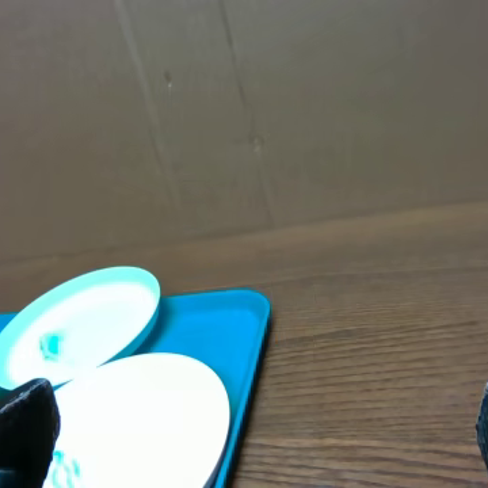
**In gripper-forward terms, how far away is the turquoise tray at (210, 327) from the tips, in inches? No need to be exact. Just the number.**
12

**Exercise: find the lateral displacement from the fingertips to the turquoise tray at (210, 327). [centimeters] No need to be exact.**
left by 6

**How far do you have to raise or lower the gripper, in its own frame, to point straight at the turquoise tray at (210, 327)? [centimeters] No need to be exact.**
down by 20

